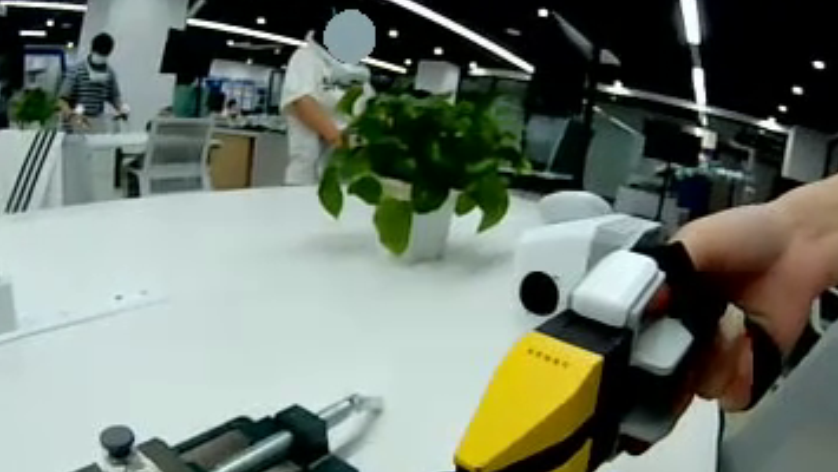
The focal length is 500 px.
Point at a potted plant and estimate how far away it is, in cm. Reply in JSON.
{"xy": [423, 156], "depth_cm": 74.0}
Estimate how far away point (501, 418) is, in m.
0.125
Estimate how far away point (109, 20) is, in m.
3.744
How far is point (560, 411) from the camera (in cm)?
12.7
